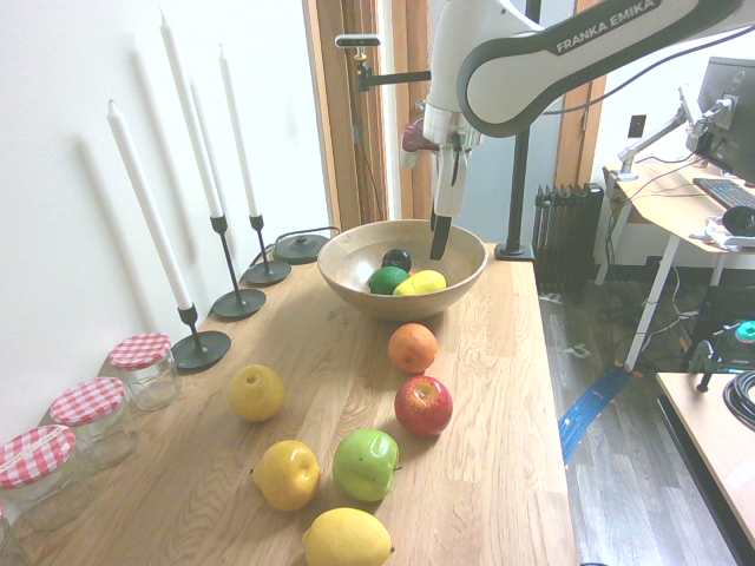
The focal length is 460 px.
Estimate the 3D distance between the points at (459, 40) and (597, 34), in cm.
17.6
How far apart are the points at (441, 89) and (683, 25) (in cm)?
26.7
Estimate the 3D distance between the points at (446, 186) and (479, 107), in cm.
12.7
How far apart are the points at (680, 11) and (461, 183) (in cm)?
27.0
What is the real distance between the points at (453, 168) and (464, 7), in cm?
17.9
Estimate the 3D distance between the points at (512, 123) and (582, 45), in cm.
9.1
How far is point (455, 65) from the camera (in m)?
0.564
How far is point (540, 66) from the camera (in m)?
0.449
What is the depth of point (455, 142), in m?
0.594
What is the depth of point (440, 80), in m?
0.587
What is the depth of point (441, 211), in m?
0.616
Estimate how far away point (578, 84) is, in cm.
44.7
